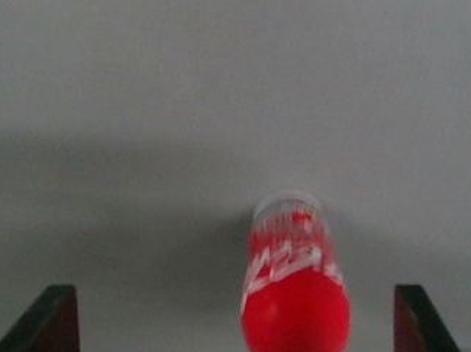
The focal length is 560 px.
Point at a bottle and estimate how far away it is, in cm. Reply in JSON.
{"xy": [294, 315], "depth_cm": 22.9}
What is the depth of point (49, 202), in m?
0.365
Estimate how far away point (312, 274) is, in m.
0.253
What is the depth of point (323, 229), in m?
0.329
